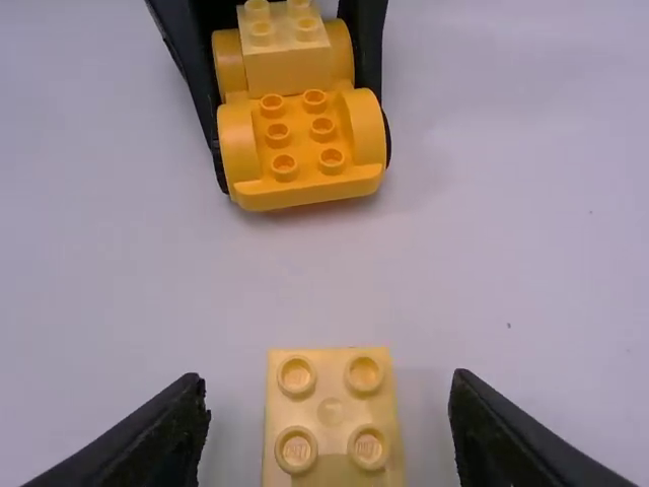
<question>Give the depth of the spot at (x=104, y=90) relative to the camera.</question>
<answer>0.191 meters or so.</answer>
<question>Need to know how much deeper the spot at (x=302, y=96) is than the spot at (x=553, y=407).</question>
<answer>Depth difference is 0.035 meters.</answer>
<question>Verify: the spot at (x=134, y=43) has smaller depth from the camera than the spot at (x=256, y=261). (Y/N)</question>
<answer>N</answer>
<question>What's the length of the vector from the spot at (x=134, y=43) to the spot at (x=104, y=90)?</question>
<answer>Estimated: 0.042 meters.</answer>
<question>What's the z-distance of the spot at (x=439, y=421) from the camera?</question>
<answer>It's about 0.111 meters away.</answer>
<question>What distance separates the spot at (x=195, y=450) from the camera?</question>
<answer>Around 0.088 meters.</answer>
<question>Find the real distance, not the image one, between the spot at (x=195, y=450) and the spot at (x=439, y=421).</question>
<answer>~0.066 meters</answer>
